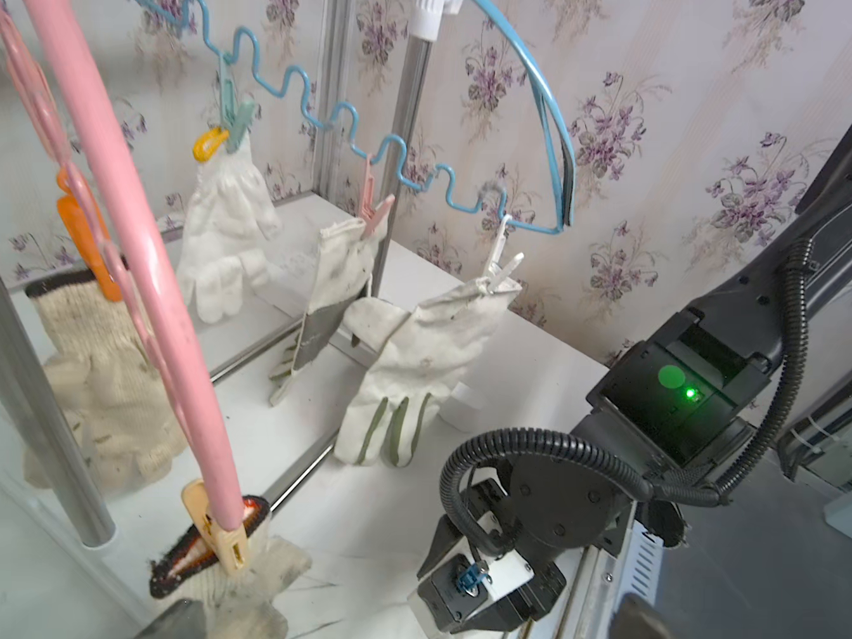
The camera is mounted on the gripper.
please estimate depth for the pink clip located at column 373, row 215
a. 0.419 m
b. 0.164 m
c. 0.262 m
a
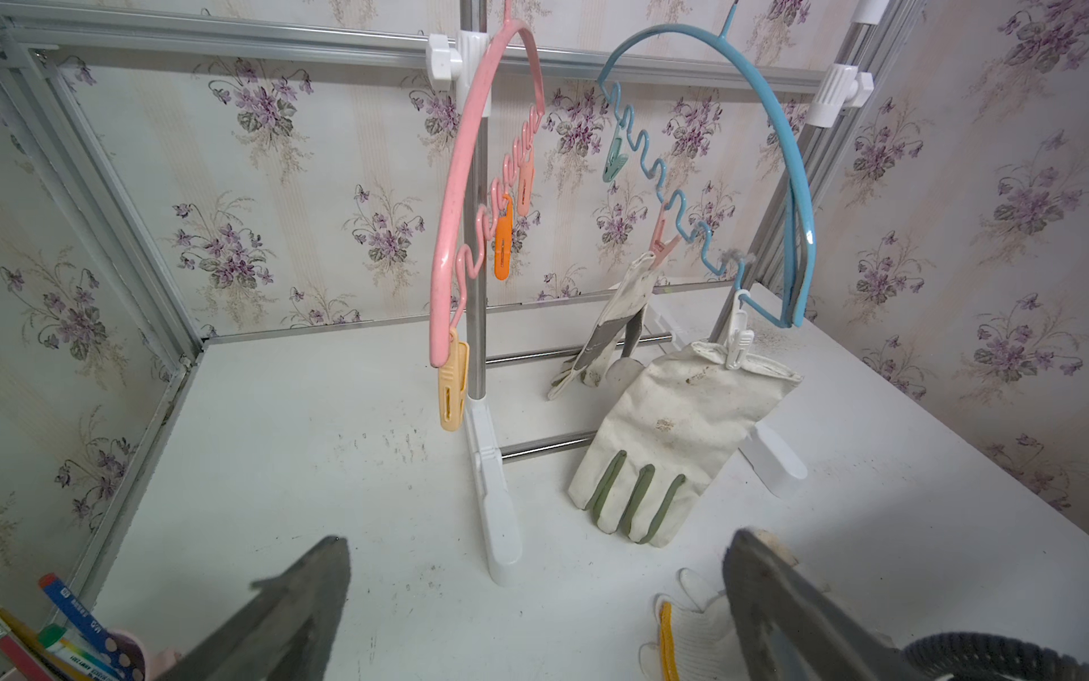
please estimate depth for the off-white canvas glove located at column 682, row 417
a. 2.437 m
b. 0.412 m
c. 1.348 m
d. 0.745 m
b
